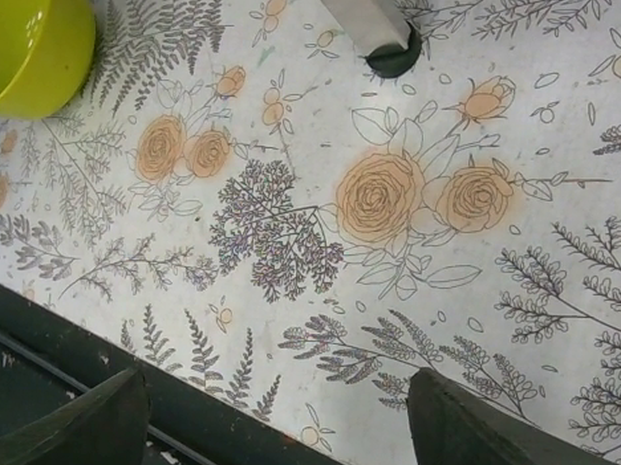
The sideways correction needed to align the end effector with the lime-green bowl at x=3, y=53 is 19.4cm to the left.
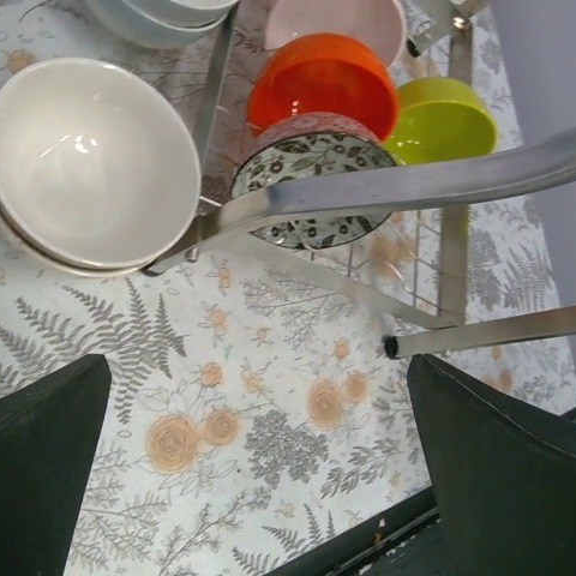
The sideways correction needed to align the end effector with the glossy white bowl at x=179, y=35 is 6.0cm to the left.
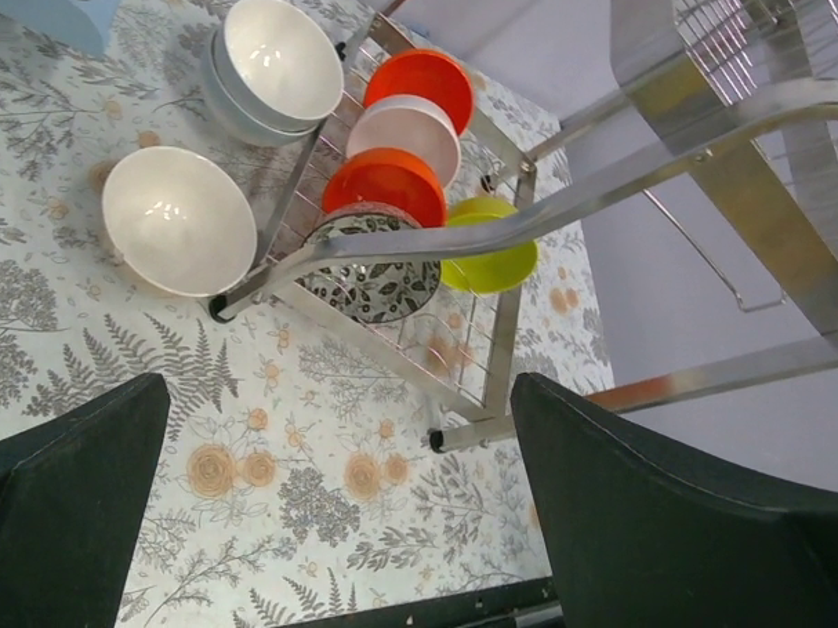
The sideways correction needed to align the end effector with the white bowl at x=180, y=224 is 13.5cm to the left.
